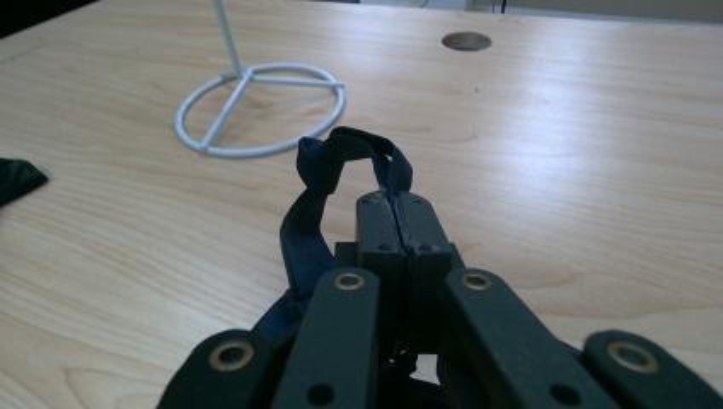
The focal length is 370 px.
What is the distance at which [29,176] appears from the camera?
9.74 inches

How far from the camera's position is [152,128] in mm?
294

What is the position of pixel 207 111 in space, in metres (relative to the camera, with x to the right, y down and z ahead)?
(-0.127, -0.077, 0.307)

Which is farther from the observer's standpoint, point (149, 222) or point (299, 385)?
point (149, 222)

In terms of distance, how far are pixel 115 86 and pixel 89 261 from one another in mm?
222

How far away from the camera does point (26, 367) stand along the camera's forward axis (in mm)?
164

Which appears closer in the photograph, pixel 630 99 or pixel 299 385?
pixel 299 385

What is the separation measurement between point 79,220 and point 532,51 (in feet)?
1.277

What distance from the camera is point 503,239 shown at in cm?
19.7

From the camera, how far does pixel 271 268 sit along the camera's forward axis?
0.194 m

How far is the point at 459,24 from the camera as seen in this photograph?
0.405 metres

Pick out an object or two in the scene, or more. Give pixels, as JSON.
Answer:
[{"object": "dark fabric strap", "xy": [311, 213]}]

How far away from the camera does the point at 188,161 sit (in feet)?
0.858

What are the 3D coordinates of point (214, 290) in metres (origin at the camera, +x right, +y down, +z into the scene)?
(-0.074, 0.044, 0.186)

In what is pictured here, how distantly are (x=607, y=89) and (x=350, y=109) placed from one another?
0.207 metres

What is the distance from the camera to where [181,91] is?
0.334 m

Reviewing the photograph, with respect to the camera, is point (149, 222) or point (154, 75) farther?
point (154, 75)

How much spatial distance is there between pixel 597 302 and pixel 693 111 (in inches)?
7.82
